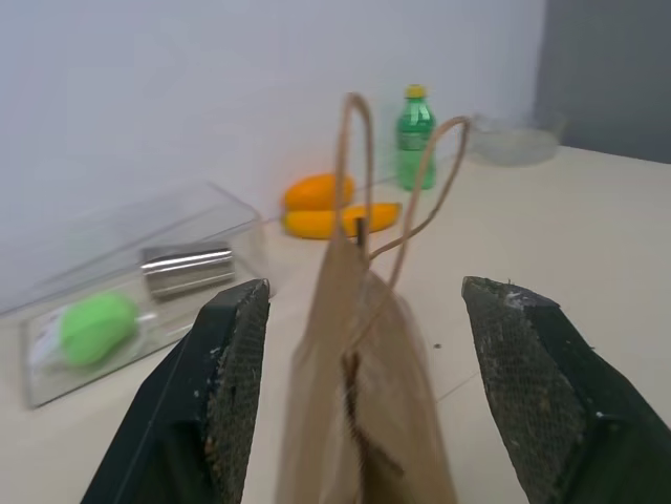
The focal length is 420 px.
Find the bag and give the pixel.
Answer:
(356, 421)

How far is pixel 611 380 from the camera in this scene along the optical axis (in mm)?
62

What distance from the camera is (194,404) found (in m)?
0.060

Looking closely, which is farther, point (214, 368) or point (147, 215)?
point (147, 215)

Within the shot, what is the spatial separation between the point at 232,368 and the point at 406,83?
0.691 m

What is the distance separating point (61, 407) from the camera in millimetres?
344

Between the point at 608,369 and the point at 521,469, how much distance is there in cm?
2.6

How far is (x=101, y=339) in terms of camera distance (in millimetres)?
362

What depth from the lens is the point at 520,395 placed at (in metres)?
0.075

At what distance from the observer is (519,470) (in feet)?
0.248

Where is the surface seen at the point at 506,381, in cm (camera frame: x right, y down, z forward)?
(3.3, 2.4, 8.0)

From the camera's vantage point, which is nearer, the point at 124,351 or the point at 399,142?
the point at 124,351

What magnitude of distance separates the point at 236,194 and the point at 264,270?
5.50 inches

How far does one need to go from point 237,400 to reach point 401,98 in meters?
0.682

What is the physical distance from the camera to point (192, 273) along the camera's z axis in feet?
1.464

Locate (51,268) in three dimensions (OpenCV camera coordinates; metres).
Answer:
(-0.327, 0.014, 0.476)

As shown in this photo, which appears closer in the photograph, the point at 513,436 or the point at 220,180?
the point at 513,436

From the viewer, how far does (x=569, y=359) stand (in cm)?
6.5
